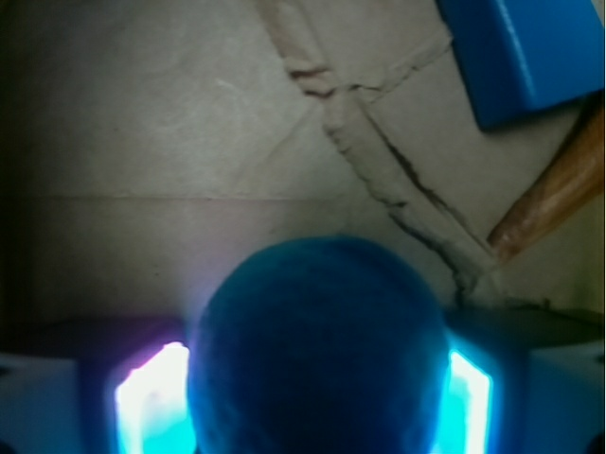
In this picture, how far from the camera is the point at (347, 131)? Use inches.
2.4

How far does the point at (122, 322) lie from the point of view of this shot? Use inches.
2.4

distance camera the point at (258, 176)
Use inches.
2.4

What's the camera's distance to the point at (280, 235)? Use inches.
2.5

Distance of the point at (347, 131) relative to the point at (258, 176)? Use inches.
0.8

Estimate the true distance between the point at (280, 235) and the point at (505, 144). Use inches.
2.1

